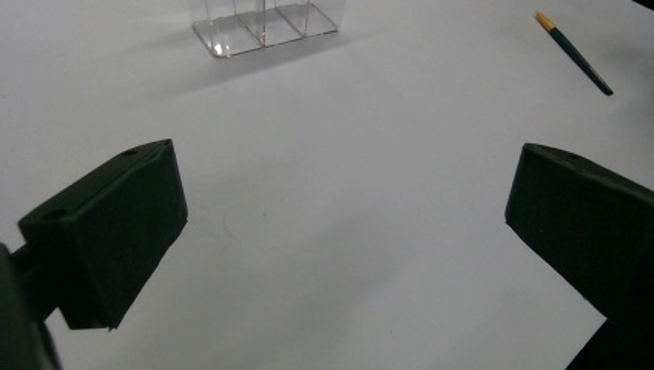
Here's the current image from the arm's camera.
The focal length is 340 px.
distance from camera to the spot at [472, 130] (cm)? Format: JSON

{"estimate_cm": 26.8}

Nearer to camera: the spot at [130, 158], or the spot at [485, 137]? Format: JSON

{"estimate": "spot at [130, 158]"}

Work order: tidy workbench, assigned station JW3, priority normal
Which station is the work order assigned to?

Station JW3

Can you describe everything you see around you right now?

My two black gripper fingers are open on the left and right, over a pale surface that is mostly empty between them. Beyond them, a clear plastic holder with dividers stands at the top edge of the view, partly cut off. Towards the upper right lies a slim dark stick with an orange-yellow end, like a pen or brush.

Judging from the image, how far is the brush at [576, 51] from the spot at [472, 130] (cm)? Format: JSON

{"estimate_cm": 20.9}

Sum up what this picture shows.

It shows an open black gripper over a pale surface, with a clear divided holder and a slim dark pen- or brush-like item farther away.

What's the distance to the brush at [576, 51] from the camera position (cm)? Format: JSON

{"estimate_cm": 36.3}

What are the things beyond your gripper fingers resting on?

They are resting on a plain, pale surface.

